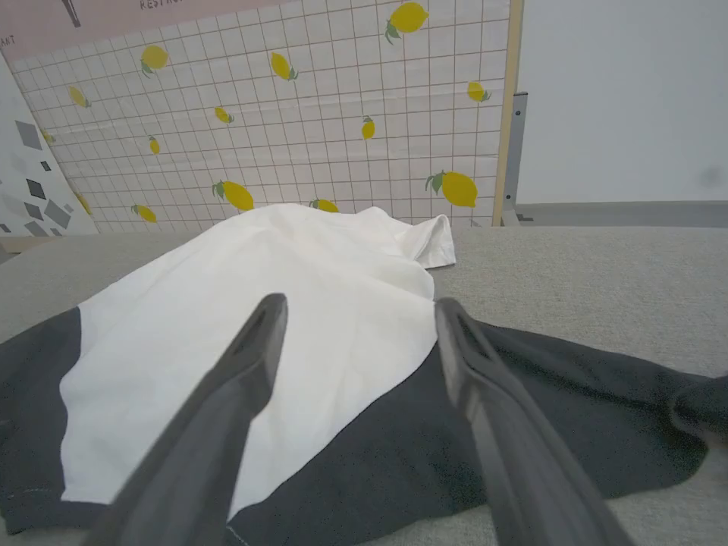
What distance separates the spot at x=227, y=132 from the camera in centimetres? Answer: It's roughly 91.1 centimetres from the lens.
What's the range from the camera to the spot at x=567, y=315 in centimetres? Answer: 27.6 centimetres, roughly.
Which one is deeper in the image, the spot at x=435, y=202 or the spot at x=321, y=357? Answer: The spot at x=435, y=202.
I want to know how far the spot at x=477, y=47 is from the spot at x=303, y=303. (in centimetres) Answer: About 67.4 centimetres.
How much distance separates the camera from the spot at x=477, y=47 in centimetres? Answer: I'd say 72.0 centimetres.
The spot at x=567, y=315 is how far from the spot at x=435, y=202 in centimetres? Answer: About 67.1 centimetres.
What is the depth value of the spot at x=303, y=303 in centimetres? Answer: I'd estimate 30.6 centimetres.
I'd like to know the distance between the spot at x=321, y=357 and the spot at x=36, y=179. (in centimetres) Answer: Straight line: 137.3 centimetres.
